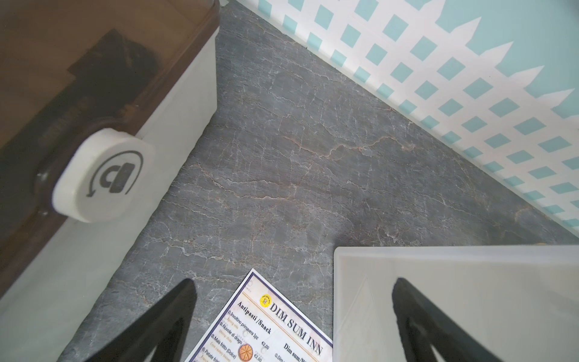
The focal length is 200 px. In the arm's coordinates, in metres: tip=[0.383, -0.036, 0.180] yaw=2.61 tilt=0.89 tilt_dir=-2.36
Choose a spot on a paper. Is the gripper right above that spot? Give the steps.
Paper: pixel (260, 329)
Spot straight below the gripper: (249, 273)
Error right in the image ≈ 0.017 m
Error up in the image ≈ -0.055 m
Image right, in the arm's axes = (cos(yaw), sin(yaw)) = (cos(2.61), sin(2.61)) = (-0.862, 0.507)
Image up, in the arm's axes = (-sin(yaw), cos(yaw)) = (-0.507, -0.862)
Move = error right * image right + error up * image up = 0.017 * (-0.862, 0.507) + (-0.055) * (-0.507, -0.862) = (0.013, 0.056) m
Goal = tip + move = (0.383, -0.036) + (0.013, 0.056) = (0.396, 0.020) m
Distance to move = sqrt(0.013^2 + 0.056^2) = 0.057 m
Lined up (within 0.02 m)? 0.057 >= 0.02, so no
